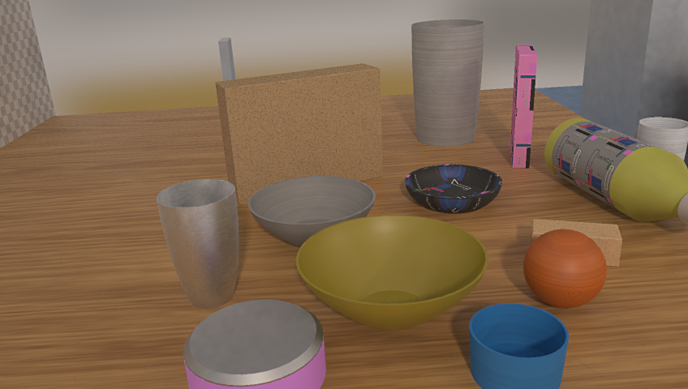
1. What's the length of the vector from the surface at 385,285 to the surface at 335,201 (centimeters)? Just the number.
14.6
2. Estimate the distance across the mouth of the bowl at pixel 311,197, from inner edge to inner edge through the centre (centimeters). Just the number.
11.3
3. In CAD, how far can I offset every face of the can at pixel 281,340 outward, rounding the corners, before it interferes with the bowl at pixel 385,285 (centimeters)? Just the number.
1.1
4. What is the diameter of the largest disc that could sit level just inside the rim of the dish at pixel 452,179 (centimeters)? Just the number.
9.5
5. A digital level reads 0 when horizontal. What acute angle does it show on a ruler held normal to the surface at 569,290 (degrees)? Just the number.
4
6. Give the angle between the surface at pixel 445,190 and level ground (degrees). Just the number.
0
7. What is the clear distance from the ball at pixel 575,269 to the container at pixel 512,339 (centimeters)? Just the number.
3.7
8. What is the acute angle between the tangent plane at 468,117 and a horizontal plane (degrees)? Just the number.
86
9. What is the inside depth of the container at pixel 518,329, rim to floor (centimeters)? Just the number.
2.9
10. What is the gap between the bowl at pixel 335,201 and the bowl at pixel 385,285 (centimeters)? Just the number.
1.9
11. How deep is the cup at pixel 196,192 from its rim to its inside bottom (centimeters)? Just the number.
8.6
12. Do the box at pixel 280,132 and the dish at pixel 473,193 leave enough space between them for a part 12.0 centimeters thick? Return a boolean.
false
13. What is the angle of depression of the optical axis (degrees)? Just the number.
22
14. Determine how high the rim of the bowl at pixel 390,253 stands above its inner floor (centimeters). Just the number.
4.6
